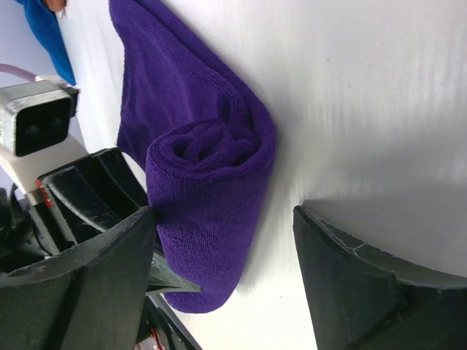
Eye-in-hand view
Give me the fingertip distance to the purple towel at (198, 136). 3.7 cm, roughly.
